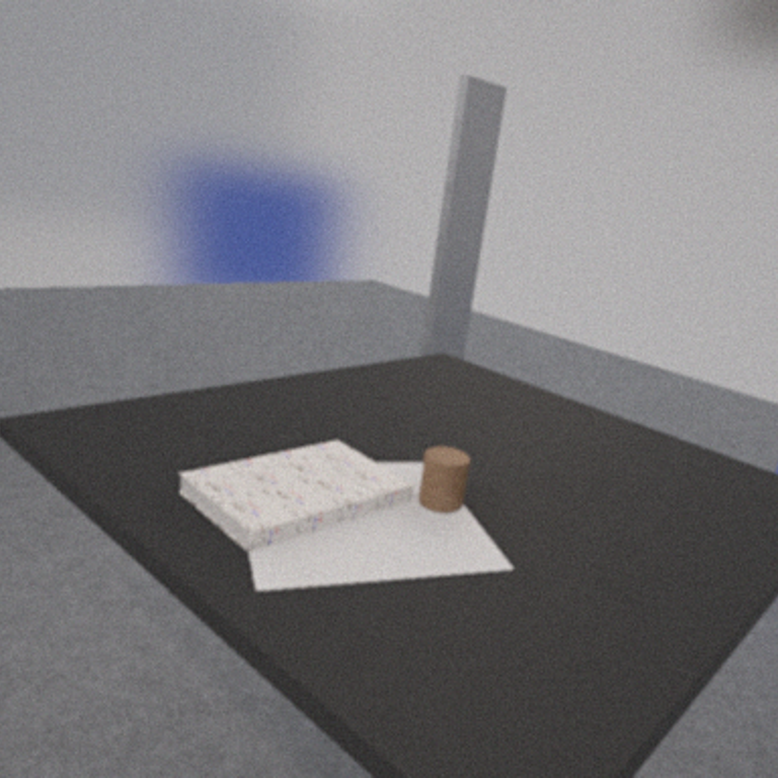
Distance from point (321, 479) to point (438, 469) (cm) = 14.5
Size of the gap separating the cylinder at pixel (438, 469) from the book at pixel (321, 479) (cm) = 0.9
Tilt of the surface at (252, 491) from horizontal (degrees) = 0
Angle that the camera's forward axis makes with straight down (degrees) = 72
